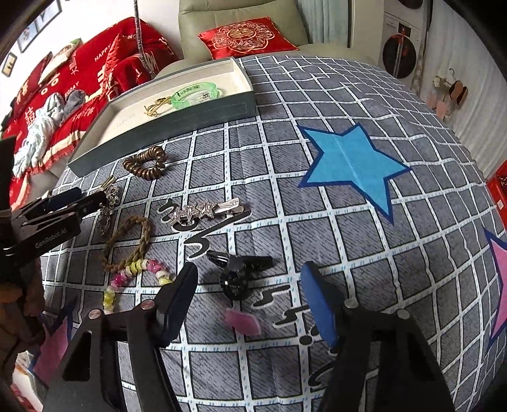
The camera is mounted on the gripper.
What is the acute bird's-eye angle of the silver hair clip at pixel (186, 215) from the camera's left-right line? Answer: 3°
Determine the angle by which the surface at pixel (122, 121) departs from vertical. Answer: 89°
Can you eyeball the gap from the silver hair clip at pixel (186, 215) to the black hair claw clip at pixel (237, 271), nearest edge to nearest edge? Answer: 26 mm
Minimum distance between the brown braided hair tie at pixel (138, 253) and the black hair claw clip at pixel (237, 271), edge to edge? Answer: 55 mm
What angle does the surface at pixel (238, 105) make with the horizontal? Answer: 89°
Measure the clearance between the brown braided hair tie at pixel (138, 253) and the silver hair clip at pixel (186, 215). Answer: 11 mm
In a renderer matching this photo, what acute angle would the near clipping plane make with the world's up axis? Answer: 57°
